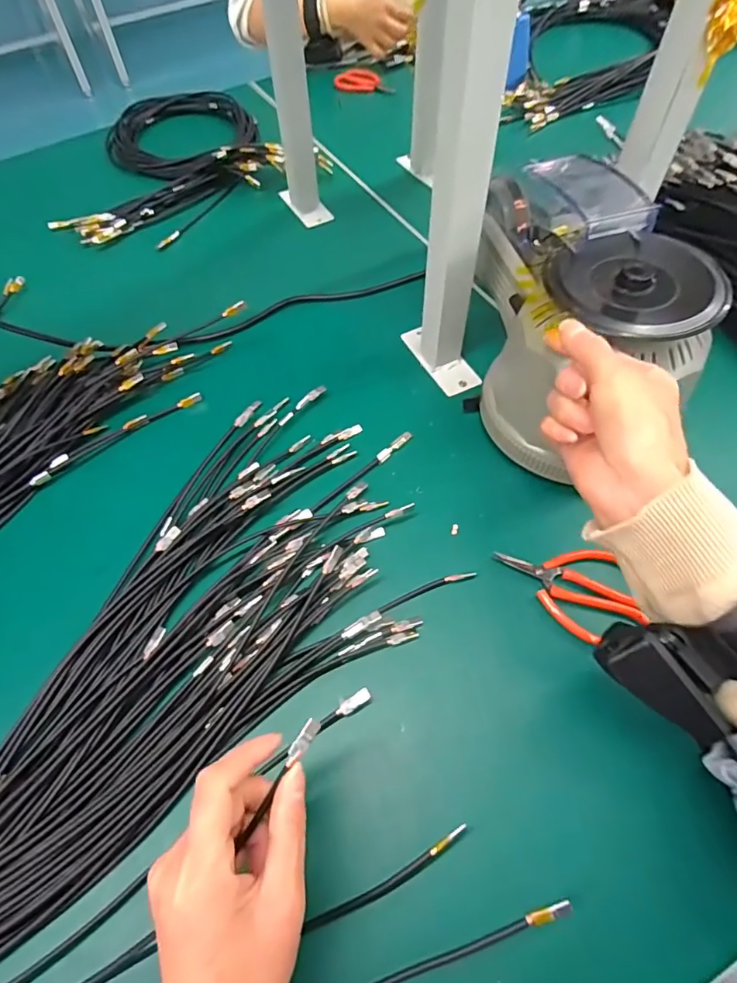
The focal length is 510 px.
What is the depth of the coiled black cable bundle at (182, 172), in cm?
73.7
